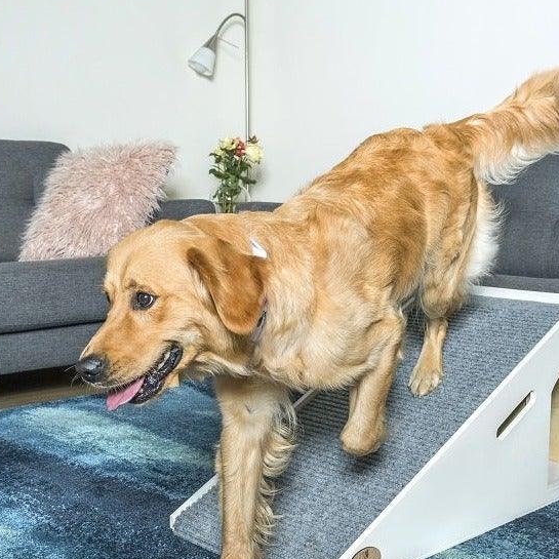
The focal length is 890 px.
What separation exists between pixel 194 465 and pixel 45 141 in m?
2.53

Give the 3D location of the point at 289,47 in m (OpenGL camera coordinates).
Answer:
(0.06, 1.34, -5.17)

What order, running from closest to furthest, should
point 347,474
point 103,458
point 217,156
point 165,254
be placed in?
point 165,254 < point 347,474 < point 103,458 < point 217,156

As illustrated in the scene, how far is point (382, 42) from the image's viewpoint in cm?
459

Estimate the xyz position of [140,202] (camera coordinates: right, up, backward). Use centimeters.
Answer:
(-61, 34, -393)

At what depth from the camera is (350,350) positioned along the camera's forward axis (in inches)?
68.5

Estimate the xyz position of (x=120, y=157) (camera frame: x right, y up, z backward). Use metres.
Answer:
(-0.72, 0.55, -4.06)

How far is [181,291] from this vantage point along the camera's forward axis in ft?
5.17

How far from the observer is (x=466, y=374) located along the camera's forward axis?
2.22m

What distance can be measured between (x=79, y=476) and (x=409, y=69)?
2.79 m

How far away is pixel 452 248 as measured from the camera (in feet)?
7.50

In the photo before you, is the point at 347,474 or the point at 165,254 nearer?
the point at 165,254

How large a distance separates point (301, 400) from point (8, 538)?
2.58ft

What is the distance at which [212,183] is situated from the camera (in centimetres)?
550

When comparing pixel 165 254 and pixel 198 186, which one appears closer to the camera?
pixel 165 254

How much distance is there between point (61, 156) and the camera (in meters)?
4.26

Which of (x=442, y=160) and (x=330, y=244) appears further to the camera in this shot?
(x=442, y=160)

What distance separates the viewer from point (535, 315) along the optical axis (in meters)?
2.25

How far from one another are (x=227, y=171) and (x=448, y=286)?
270cm

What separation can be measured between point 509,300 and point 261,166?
321 cm

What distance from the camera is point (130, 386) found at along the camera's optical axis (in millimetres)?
1582

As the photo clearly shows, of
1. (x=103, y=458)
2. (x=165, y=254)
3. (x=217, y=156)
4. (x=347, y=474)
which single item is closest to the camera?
(x=165, y=254)

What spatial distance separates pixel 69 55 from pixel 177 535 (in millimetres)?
3336
